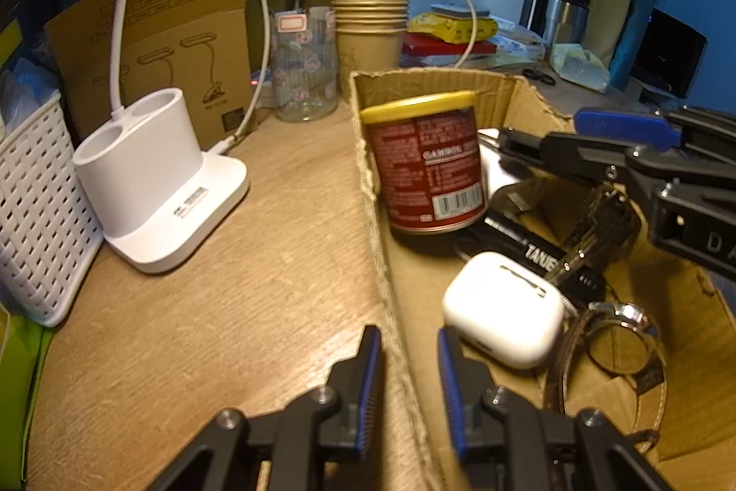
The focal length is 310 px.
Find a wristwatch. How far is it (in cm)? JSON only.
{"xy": [647, 378], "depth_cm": 10.6}
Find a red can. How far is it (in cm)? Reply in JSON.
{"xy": [423, 139], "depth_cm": 12.4}
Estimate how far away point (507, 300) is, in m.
0.123
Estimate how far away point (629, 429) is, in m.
0.100
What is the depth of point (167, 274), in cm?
14.2
